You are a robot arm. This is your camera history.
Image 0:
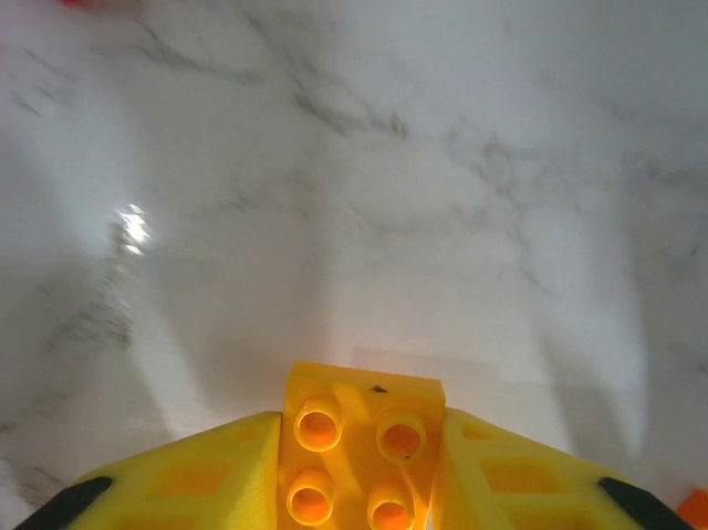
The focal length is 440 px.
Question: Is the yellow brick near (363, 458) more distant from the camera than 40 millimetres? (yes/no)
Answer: yes

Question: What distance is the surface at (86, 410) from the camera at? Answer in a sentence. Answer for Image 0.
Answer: The camera is 118 millimetres from the surface at (86, 410).

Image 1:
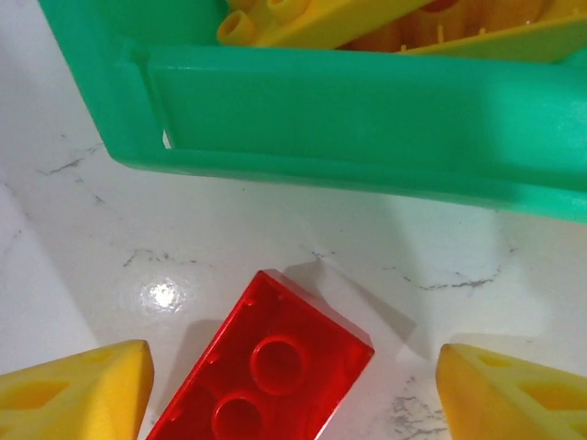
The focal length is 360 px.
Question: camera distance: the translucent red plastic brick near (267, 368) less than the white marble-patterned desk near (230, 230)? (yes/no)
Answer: yes

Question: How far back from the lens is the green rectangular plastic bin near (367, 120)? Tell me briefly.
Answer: 66 millimetres from the camera.

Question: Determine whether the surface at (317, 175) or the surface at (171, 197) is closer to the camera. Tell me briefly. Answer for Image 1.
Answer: The surface at (317, 175), I think.

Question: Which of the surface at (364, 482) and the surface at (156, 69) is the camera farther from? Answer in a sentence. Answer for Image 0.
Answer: I think the surface at (156, 69).

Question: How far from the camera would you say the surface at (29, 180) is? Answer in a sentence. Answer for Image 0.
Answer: The depth is 115 millimetres.

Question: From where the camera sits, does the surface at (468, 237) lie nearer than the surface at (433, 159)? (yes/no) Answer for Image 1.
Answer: no

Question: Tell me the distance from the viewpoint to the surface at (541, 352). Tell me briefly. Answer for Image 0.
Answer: Roughly 109 millimetres from the viewpoint.

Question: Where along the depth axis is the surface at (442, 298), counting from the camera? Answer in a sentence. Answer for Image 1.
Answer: That's 98 millimetres.

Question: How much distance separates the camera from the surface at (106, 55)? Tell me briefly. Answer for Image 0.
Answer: Maybe 111 millimetres.

